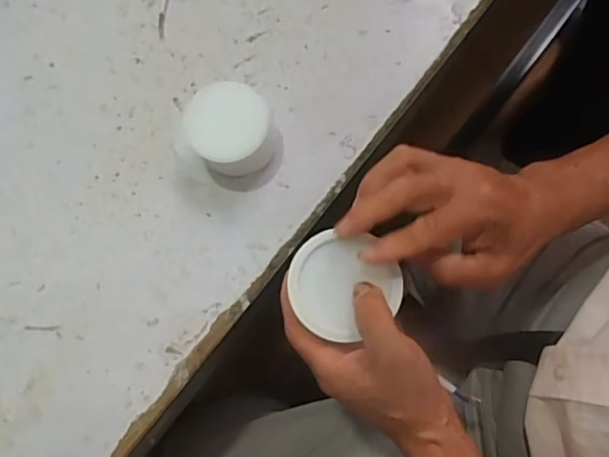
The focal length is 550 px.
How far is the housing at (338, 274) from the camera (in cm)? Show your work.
Endpoints: (286, 286), (404, 286)
Real span ≈ 7.5 cm
Apparent span = 404 - 286 = 118 px
Distance = focal length · real span / apparent span = 550 · 7.5 / 118 = 35.0 cm
